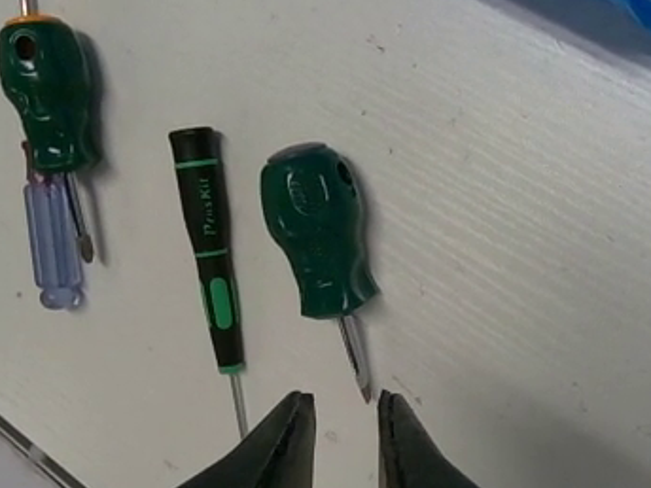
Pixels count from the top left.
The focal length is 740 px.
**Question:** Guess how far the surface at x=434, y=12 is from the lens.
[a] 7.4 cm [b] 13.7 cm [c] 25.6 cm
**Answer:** c

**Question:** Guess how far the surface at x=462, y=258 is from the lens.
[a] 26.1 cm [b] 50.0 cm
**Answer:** a

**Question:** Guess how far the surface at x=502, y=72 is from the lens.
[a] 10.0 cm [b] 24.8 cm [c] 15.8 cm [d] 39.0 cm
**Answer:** b

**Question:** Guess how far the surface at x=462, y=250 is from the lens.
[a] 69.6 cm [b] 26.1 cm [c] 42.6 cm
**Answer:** b

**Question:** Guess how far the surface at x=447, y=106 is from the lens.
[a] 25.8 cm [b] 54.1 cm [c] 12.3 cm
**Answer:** a

